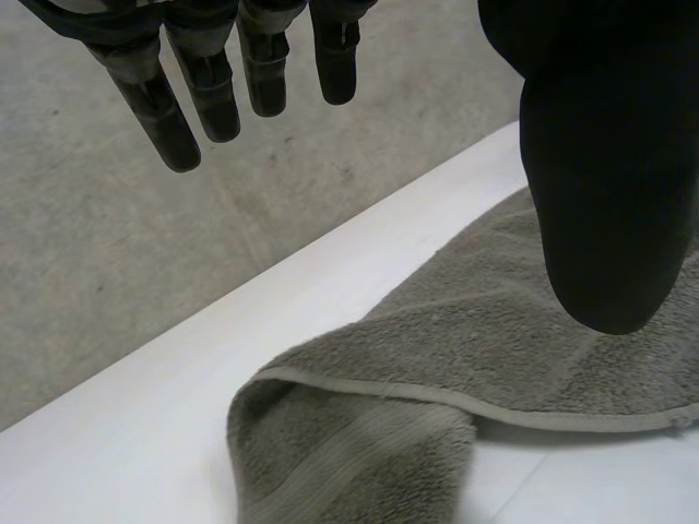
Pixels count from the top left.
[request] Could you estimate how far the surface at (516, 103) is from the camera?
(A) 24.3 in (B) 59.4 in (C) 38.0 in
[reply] C
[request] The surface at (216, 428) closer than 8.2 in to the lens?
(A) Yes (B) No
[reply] B
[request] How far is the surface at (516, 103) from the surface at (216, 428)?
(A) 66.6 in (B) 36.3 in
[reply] B
